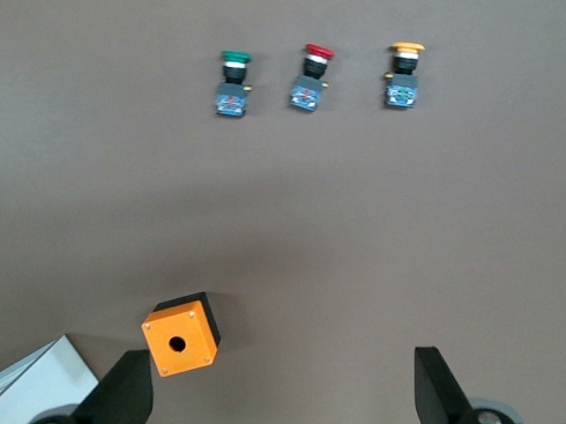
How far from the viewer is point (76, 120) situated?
596 millimetres

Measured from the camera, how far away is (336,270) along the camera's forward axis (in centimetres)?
62.2

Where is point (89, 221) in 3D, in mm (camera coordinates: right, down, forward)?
(-262, 12, 625)

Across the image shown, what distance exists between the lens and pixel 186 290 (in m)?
0.640

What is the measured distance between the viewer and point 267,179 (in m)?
0.599

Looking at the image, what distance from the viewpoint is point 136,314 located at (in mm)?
652

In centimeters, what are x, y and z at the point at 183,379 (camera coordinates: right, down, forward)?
(-14.5, 24.4, 67.1)

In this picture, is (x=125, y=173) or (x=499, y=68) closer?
(x=499, y=68)

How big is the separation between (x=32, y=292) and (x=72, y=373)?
0.126 meters

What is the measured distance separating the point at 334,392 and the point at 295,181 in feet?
1.042

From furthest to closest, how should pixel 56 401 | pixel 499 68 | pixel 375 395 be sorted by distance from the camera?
1. pixel 375 395
2. pixel 56 401
3. pixel 499 68

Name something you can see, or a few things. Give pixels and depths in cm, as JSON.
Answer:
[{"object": "table", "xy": [282, 400], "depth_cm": 67.0}]

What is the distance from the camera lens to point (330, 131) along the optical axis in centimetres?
58.0

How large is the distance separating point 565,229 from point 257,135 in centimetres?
44.0

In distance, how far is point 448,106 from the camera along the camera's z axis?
0.564 meters

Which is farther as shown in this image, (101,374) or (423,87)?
(101,374)

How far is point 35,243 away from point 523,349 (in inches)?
27.85

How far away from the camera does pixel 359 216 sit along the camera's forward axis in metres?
0.603
